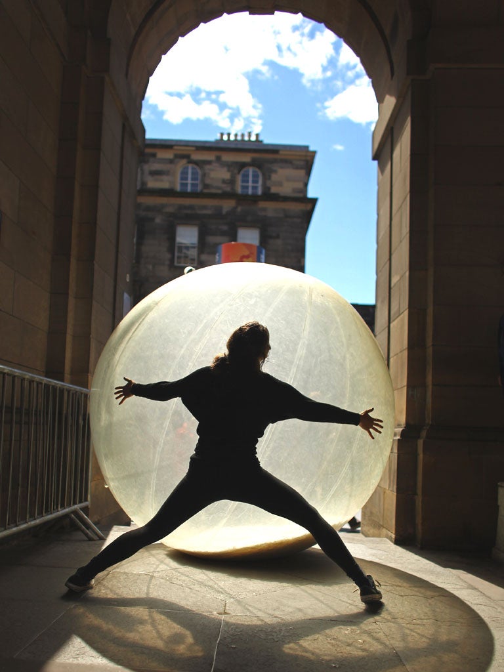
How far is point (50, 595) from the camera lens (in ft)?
13.0

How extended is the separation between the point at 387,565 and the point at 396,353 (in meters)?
2.79

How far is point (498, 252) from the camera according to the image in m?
6.68

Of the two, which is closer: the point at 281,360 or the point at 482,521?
the point at 281,360

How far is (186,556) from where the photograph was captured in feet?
16.5

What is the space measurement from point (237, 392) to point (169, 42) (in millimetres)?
7589

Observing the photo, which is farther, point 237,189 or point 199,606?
point 237,189

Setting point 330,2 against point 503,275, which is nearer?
point 503,275

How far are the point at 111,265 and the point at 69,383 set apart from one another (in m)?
1.85

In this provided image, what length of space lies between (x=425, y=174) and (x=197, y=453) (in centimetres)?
472

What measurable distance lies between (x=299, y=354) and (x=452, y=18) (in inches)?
195

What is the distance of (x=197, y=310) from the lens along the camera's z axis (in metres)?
4.52

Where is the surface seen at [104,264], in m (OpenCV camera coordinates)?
(-1.84, -0.89, 7.76)

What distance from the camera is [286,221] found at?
113ft

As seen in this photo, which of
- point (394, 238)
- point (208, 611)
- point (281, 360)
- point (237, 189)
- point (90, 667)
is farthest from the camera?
point (237, 189)

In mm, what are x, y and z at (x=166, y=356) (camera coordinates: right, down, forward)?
(-610, 147, 4426)

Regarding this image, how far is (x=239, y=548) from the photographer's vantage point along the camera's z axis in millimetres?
4500

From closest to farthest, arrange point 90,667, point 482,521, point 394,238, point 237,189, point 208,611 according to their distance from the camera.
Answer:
point 90,667 → point 208,611 → point 482,521 → point 394,238 → point 237,189

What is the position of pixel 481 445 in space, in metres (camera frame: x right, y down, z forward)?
(2.33, 1.12, 6.32)

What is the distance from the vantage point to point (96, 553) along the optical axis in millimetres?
5344

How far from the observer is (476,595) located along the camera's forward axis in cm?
451

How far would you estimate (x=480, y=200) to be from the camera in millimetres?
6781

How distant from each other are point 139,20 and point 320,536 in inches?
300
